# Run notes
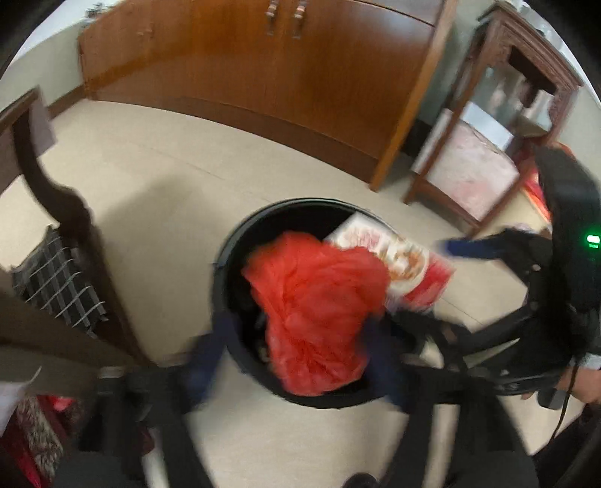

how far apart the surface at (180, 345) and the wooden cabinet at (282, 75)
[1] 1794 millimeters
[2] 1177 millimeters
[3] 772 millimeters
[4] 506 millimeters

[3] 772 millimeters

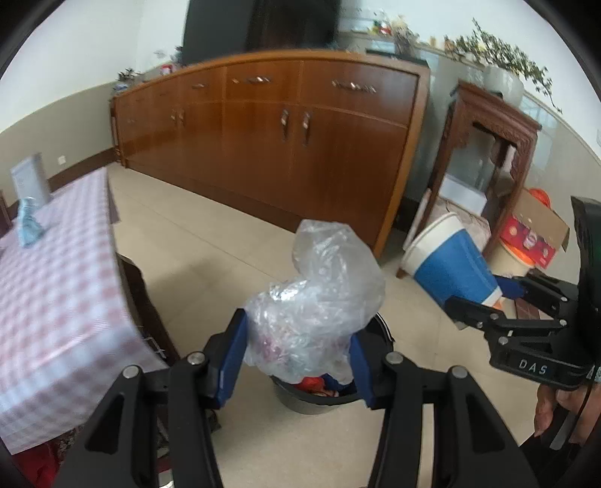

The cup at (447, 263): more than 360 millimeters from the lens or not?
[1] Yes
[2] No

[2] No

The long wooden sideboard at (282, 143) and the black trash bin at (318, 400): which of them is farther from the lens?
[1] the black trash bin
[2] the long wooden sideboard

[2] the long wooden sideboard

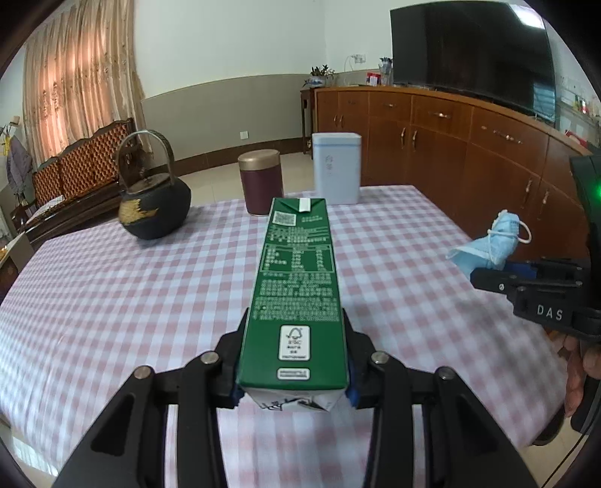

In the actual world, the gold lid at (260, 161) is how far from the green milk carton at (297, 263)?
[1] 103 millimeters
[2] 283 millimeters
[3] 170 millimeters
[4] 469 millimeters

[2] 283 millimeters

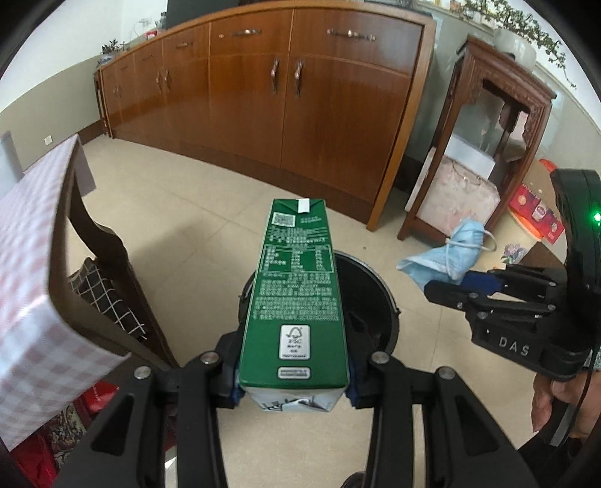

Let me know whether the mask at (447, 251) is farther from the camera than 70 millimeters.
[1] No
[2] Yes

[2] Yes

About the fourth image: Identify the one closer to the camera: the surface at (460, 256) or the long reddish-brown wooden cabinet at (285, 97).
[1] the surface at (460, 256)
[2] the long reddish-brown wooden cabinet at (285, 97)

[1] the surface at (460, 256)

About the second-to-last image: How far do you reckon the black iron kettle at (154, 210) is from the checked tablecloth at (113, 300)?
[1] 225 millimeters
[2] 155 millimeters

[2] 155 millimeters

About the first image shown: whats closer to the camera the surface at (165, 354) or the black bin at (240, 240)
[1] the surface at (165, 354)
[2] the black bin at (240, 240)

[2] the black bin at (240, 240)

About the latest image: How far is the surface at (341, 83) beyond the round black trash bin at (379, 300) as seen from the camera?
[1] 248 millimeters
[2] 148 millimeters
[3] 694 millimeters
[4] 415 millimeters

[2] 148 millimeters

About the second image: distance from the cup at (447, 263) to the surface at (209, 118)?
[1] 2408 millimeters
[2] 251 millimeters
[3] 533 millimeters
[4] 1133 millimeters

[4] 1133 millimeters

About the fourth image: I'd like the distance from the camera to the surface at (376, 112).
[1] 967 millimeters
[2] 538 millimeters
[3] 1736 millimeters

[2] 538 millimeters

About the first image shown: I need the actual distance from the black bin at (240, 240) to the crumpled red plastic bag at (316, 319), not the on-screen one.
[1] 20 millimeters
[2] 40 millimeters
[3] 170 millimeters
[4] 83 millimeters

[3] 170 millimeters

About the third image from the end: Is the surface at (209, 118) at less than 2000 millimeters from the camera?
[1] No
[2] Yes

[2] Yes

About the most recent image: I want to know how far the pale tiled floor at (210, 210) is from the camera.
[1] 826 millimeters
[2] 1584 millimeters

[1] 826 millimeters

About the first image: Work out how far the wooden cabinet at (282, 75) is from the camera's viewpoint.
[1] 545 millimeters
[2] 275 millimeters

[1] 545 millimeters

